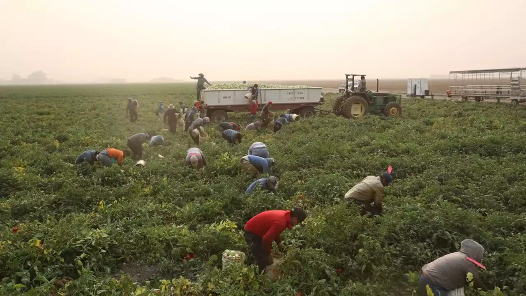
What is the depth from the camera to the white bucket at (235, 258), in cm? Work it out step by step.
Edges: (222, 264), (245, 254)
Real size across the line of sight ≈ 32.1 cm
Size in the image = √((245 - 222)² + (264 - 254)²) = 25 px
Focal length ≈ 400 px
Depth = focal length · real size / size in the image = 400 · 32.1 / 25 = 513.6 cm
